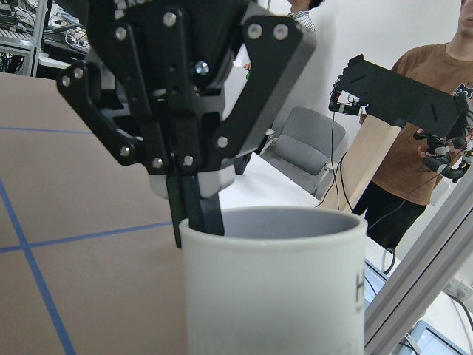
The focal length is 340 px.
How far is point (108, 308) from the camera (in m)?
0.47
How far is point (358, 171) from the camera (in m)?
1.20
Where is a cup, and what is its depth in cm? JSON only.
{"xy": [275, 286], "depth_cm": 12.5}
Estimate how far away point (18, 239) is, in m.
0.52
